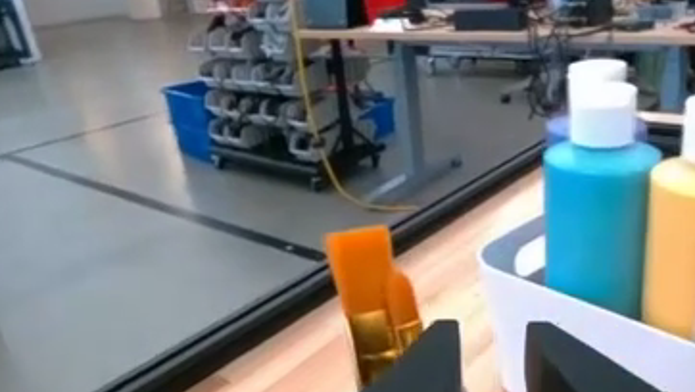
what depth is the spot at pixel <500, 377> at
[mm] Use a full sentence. The camera sees the spot at pixel <500, 377> at a depth of 340mm.
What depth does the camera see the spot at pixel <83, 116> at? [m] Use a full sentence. The depth of the spot at pixel <83, 116> is 5.031m.
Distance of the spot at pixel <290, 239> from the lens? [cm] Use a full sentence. The spot at pixel <290, 239> lies at roughly 265.5cm from the camera.
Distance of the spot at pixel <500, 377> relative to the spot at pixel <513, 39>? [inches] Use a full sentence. The direct distance between the spot at pixel <513, 39> and the spot at pixel <500, 377> works out to 75.7in.
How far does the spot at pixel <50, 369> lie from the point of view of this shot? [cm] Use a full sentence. The spot at pixel <50, 369> is at a depth of 199.6cm.
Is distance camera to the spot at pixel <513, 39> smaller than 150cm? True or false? False.
